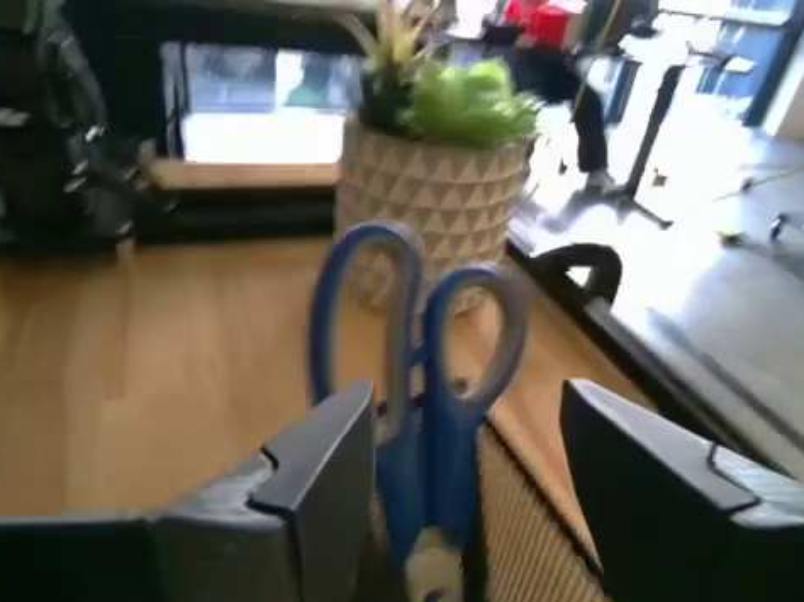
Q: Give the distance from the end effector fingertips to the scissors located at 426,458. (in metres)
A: 0.062 m
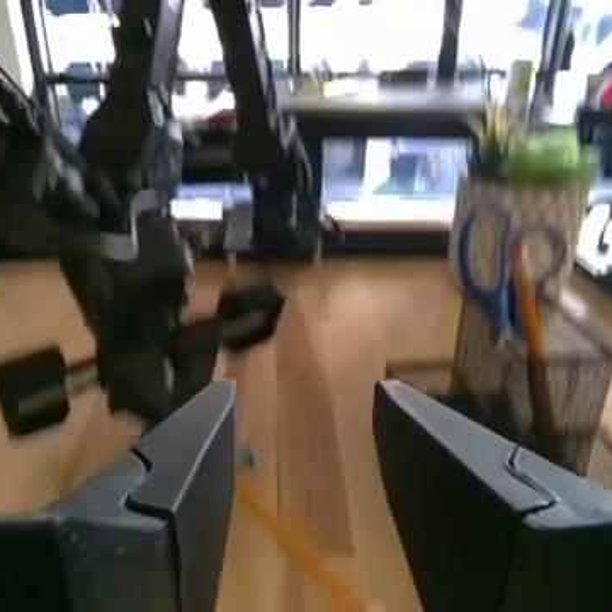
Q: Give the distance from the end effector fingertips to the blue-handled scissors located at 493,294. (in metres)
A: 0.281 m
